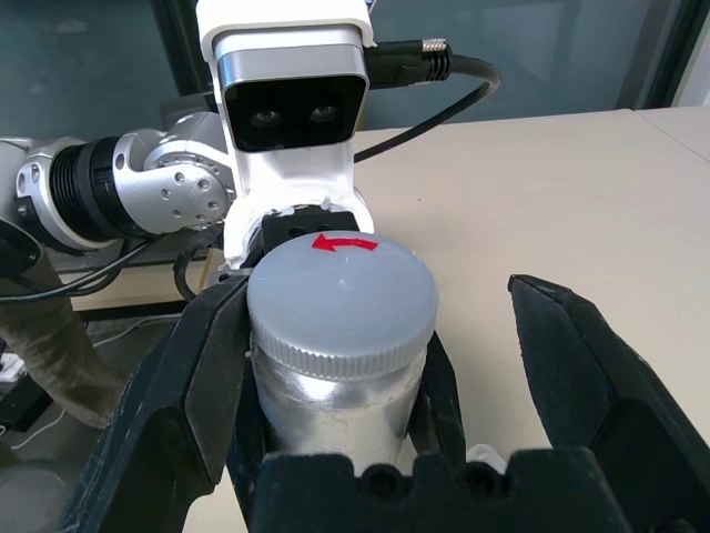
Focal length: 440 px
* **the spot at <653, 381> distance from lens (millimetres):** 79
* **the spot at <528, 404> distance from lens (millimetres):** 290
* **the spot at <20, 103> distance from lens (millimetres):** 984
* **the spot at <547, 472> distance from lens (millimetres):** 59
